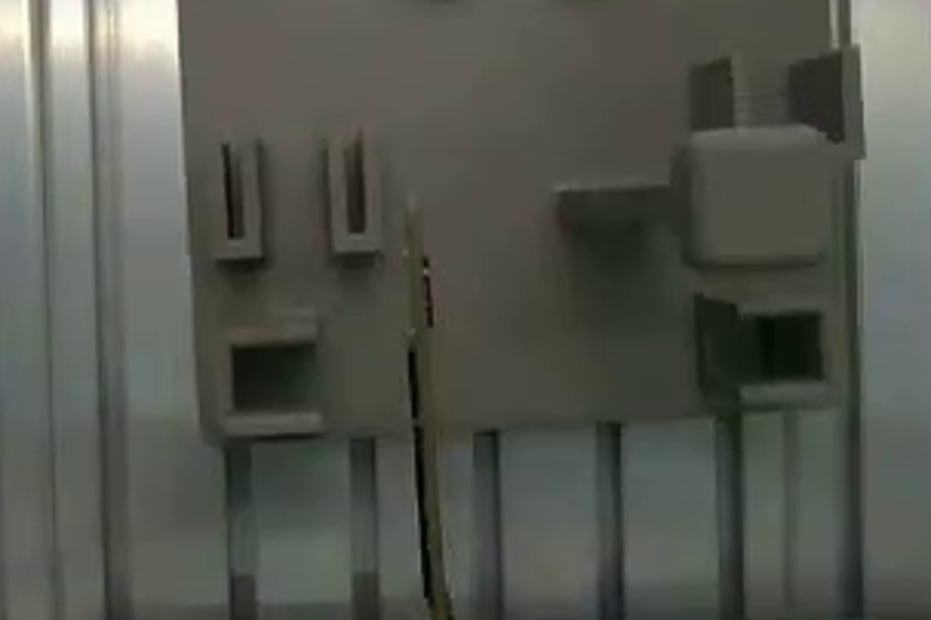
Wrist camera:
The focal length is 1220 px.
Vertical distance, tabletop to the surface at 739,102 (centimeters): 2
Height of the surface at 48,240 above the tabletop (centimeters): 0
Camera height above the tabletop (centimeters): 39
